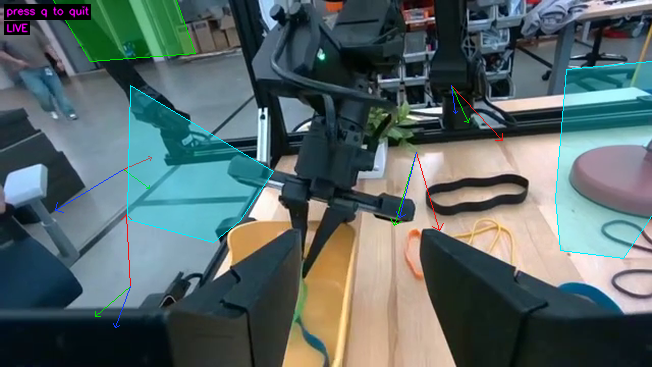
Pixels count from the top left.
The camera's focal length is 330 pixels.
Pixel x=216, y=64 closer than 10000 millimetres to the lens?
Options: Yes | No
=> Yes
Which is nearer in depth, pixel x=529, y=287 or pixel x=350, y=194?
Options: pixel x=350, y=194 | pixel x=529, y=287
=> pixel x=529, y=287
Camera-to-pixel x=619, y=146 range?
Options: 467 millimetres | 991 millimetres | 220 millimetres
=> 467 millimetres
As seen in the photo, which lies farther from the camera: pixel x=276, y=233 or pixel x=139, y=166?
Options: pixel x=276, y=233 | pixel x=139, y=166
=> pixel x=139, y=166
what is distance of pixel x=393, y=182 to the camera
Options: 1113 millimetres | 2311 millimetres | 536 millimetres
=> 536 millimetres
